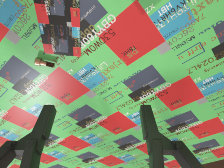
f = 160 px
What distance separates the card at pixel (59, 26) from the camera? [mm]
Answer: 209 mm
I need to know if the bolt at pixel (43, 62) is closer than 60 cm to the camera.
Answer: Yes
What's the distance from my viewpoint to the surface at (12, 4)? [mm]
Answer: 192 mm
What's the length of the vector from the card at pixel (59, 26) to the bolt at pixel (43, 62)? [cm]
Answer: 6.3 cm
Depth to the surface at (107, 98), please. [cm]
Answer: 30.4 cm
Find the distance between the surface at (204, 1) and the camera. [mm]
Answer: 186 mm
